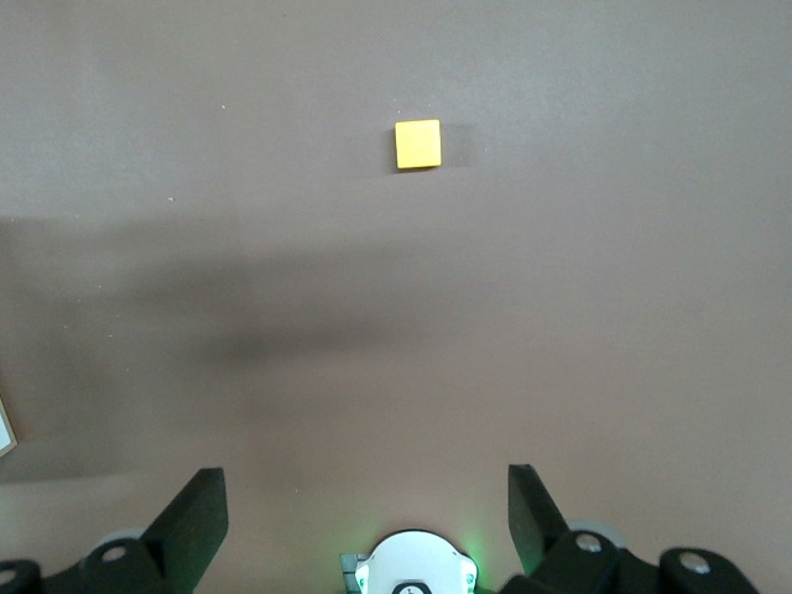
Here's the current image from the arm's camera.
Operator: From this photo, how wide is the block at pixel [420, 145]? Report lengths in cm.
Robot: 5.3 cm.
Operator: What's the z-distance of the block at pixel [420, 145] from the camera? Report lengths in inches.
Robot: 21.7 in.
